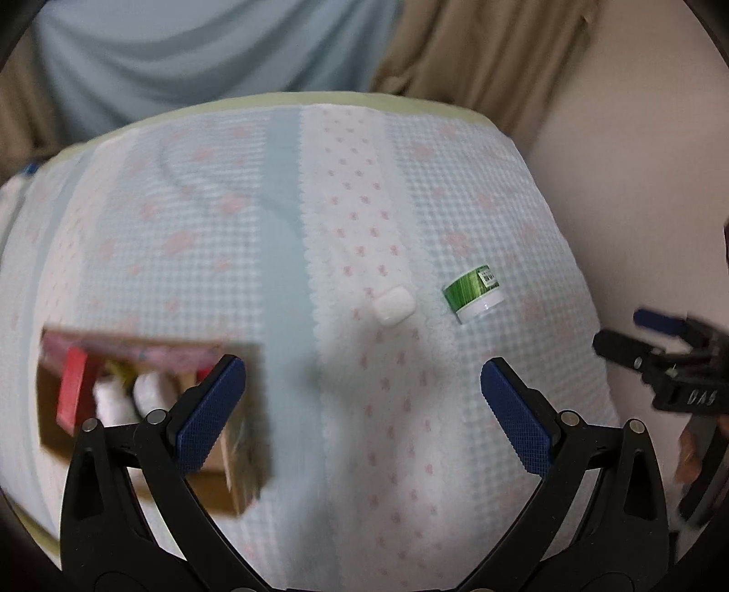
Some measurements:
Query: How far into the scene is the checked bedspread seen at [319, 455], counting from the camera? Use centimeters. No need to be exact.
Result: 28cm.
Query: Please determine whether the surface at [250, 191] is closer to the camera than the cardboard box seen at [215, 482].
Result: No.
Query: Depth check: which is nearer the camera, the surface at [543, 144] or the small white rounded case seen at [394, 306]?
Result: The small white rounded case seen at [394, 306].
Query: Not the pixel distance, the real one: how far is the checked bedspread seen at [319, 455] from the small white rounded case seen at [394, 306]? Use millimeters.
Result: 210mm.
